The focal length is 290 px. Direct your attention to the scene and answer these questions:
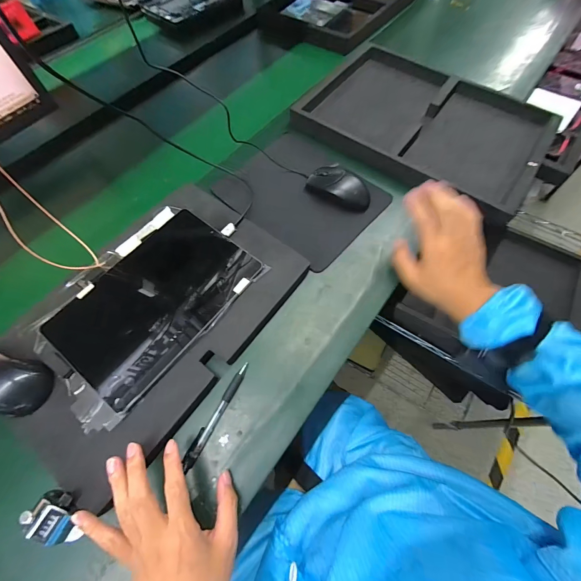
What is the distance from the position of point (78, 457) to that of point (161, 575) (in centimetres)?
14.8

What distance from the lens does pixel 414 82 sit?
645 mm

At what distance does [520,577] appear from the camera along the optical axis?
7.08 inches

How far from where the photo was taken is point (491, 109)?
1.901ft

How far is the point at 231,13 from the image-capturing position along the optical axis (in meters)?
0.803

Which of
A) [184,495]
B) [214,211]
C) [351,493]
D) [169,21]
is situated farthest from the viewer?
[169,21]

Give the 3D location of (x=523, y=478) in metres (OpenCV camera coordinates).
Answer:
(0.694, 0.560, 0.871)

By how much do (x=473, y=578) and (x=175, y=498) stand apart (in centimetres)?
25.1

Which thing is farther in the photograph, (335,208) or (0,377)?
(335,208)

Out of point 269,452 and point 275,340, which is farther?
point 275,340

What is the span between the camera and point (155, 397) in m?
0.349

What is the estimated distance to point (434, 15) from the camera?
811 mm

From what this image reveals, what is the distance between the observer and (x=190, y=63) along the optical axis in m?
0.709

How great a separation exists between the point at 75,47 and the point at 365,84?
29.19 inches

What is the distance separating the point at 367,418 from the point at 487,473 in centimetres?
71.3

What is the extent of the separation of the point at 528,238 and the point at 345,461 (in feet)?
1.893

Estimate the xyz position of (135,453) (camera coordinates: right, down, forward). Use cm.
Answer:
(-15.9, 16.6, 29.9)

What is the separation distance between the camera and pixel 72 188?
59.1 cm

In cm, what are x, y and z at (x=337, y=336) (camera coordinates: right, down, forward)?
(6.5, 6.4, 40.8)

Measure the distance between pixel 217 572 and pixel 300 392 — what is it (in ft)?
0.610

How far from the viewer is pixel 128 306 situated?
2.199 ft

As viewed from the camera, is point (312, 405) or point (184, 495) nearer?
point (184, 495)

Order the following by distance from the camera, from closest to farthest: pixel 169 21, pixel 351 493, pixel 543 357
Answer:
pixel 543 357 → pixel 351 493 → pixel 169 21
